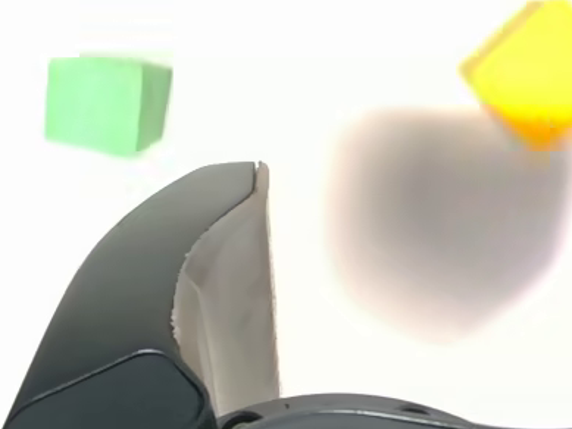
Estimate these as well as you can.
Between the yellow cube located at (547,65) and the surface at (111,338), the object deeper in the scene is the yellow cube located at (547,65).
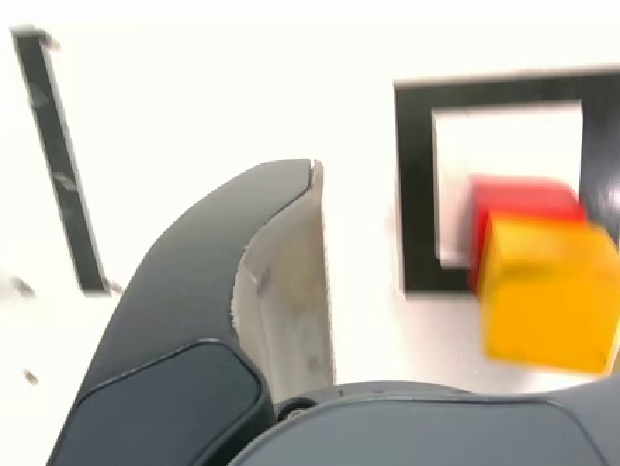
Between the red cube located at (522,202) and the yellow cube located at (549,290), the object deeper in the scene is the red cube.
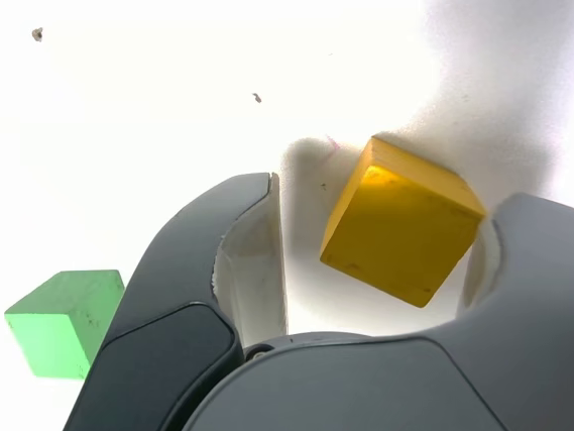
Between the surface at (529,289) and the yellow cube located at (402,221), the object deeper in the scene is the yellow cube located at (402,221).
